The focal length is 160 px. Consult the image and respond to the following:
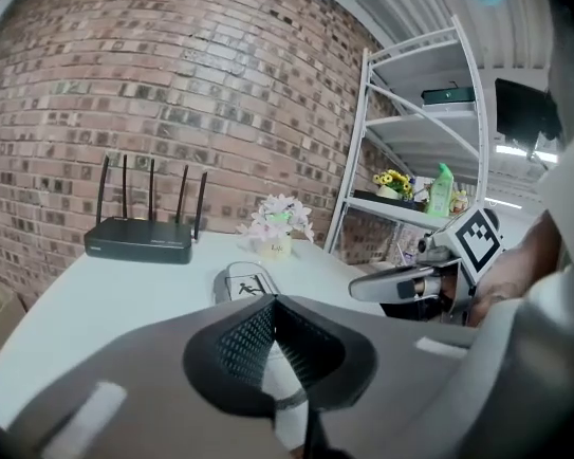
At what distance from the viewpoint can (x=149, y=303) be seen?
0.193 m

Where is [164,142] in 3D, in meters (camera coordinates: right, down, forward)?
(-0.402, -0.283, 0.388)

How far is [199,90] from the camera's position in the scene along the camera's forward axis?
0.379 meters

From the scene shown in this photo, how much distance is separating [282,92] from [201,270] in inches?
28.13

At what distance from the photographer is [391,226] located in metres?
1.305

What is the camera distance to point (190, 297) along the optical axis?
0.244m

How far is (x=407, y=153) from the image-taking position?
0.881m

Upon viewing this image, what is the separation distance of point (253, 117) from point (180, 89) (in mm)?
287

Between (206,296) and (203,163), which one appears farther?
(203,163)

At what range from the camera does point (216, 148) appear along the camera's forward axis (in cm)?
48.3

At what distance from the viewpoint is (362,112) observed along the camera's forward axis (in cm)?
68.6

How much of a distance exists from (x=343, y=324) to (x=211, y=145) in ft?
1.965

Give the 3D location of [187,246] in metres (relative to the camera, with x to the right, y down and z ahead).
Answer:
(-0.225, 0.044, 0.323)

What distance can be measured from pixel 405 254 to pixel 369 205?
3.246 ft

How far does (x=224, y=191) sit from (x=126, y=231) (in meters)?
0.349

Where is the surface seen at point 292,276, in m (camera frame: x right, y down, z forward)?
(0.015, 0.129, 0.430)

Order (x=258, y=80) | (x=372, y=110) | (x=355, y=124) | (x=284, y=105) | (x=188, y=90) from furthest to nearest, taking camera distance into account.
(x=372, y=110)
(x=355, y=124)
(x=284, y=105)
(x=258, y=80)
(x=188, y=90)

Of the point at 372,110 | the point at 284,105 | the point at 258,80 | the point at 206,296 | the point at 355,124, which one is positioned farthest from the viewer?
the point at 372,110

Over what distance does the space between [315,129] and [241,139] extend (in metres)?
0.358

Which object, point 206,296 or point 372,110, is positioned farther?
point 372,110

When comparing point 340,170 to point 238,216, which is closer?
point 238,216

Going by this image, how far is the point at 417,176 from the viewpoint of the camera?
3.963 ft

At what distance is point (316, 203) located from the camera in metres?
0.786
